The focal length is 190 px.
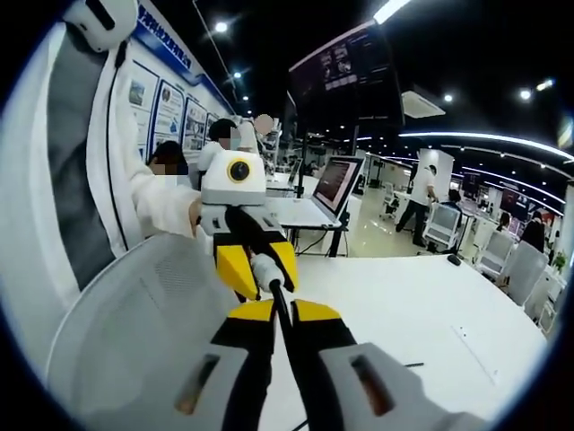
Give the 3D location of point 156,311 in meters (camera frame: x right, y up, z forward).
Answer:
(-0.171, -0.123, 0.180)

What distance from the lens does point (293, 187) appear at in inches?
58.34

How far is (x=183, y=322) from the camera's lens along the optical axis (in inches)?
8.62

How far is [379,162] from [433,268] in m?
5.359

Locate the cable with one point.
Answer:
[280, 301]

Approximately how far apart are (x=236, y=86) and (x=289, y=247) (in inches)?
169.09

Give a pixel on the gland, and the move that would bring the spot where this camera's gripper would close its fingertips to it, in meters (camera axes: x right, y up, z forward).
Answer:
[265, 270], offset (-0.020, 0.023, 0.006)

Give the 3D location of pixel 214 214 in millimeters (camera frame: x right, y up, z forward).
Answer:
(-76, 3, 189)

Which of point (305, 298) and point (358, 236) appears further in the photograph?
point (358, 236)

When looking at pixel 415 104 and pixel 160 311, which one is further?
pixel 415 104

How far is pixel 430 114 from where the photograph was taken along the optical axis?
7.605 feet

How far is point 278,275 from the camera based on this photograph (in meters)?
0.130

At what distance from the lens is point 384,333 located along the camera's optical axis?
348 millimetres

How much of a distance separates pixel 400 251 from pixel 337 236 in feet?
8.175

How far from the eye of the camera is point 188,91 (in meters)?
1.841

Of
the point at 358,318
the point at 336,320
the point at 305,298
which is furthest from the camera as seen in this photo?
the point at 305,298

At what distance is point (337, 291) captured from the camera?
1.679 feet

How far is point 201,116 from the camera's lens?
243.4 centimetres

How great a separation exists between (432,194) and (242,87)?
14.423 feet
